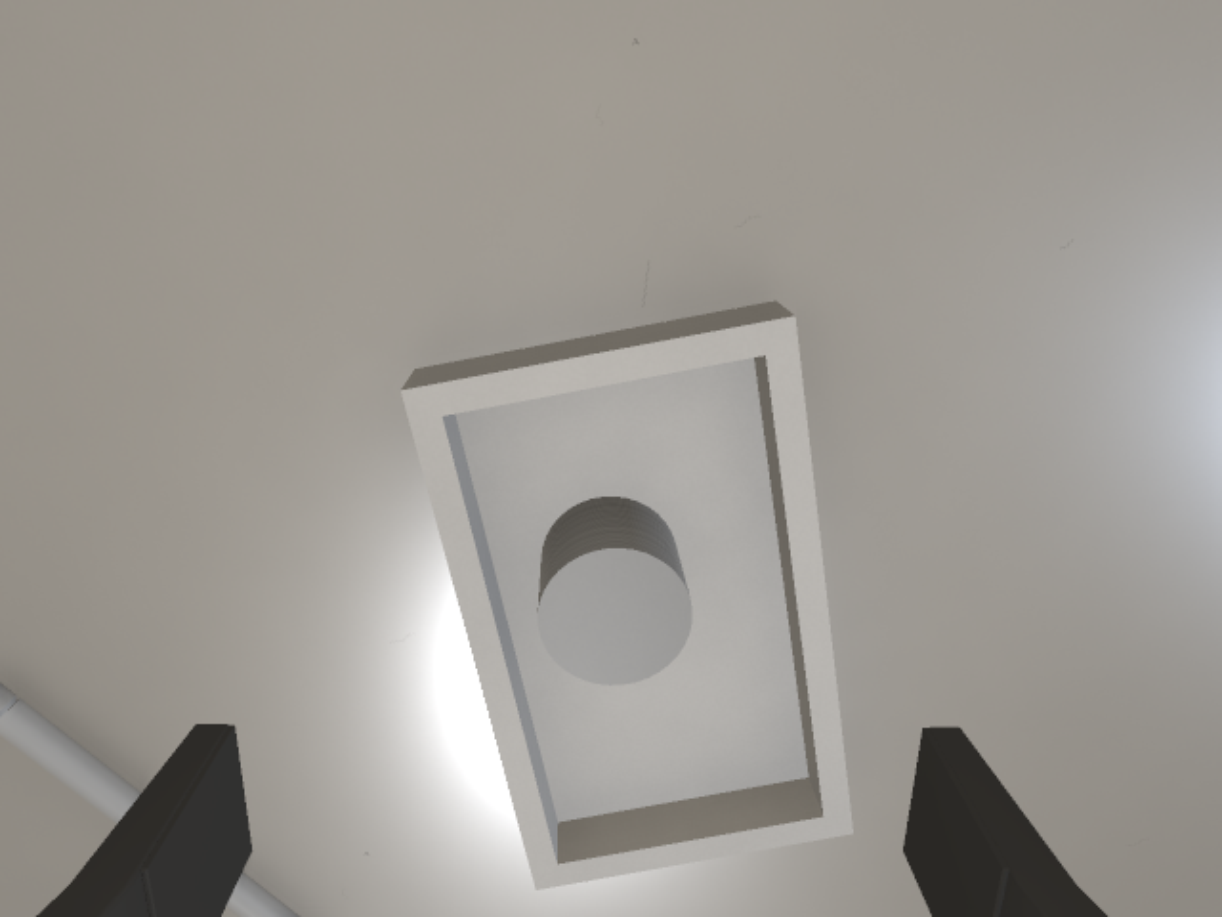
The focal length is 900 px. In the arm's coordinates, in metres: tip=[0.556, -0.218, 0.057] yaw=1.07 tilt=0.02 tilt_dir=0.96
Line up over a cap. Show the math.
Cap: at (611, 593)
Going straight down, the gripper lands at: (578, 652)
Offset right in the image ≈ 0.006 m
Offset up in the image ≈ 0.012 m
Image right, in the arm's axes = (cos(yaw), sin(yaw)) = (cos(1.07), sin(1.07)) = (0.480, 0.877)
Image up, in the arm's axes = (-sin(yaw), cos(yaw)) = (-0.877, 0.480)
Move = offset right · image right + offset up · image up = 0.006 · (0.480, 0.877) + 0.012 · (-0.877, 0.480) = (-0.008, 0.011) m
New position = tip + move = (0.556, -0.218) + (-0.008, 0.011) = (0.548, -0.207) m
Length of the move = √((-0.008)² + 0.011²) = 0.014 m
Lined up to begin with (within 0.02 m)? 0.014 < 0.02, so yes
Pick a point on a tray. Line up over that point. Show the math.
Tray: at (747, 566)
Going straight down, the gripper lands at: (578, 652)
Offset right in the image ≈ 0.036 m
Offset up in the image ≈ 0.006 m
Image right, in the arm's axes = (cos(yaw), sin(yaw)) = (cos(1.07), sin(1.07)) = (0.480, 0.877)
Image up, in the arm's axes = (-sin(yaw), cos(yaw)) = (-0.877, 0.480)
Move = offset right · image right + offset up · image up = 0.036 · (0.480, 0.877) + 0.006 · (-0.877, 0.480) = (0.012, 0.034) m
New position = tip + move = (0.556, -0.218) + (0.012, 0.034) = (0.568, -0.184) m
Length of the move = √(0.012² + 0.034²) = 0.036 m
Lined up to begin with (within 0.02 m)? 0.036 ≥ 0.02, so no
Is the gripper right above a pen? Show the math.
Pen: at (104, 788)
Going straight down, the gripper lands at: (578, 652)
Offset right in the image ≈ -0.101 m
Offset up in the image ≈ -0.045 m
Image right, in the arm's axes = (cos(yaw), sin(yaw)) = (cos(1.07), sin(1.07)) = (0.480, 0.877)
Image up, in the arm's axes = (-sin(yaw), cos(yaw)) = (-0.877, 0.480)
Move = offset right · image right + offset up · image up = -0.101 · (0.480, 0.877) + (-0.045) · (-0.877, 0.480) = (-0.009, -0.110) m
New position = tip + move = (0.556, -0.218) + (-0.009, -0.110) = (0.547, -0.328) m
Length of the move = √((-0.009)² + (-0.110)²) = 0.110 m
Lined up (within 0.02 m)? 0.110 ≥ 0.02, so no
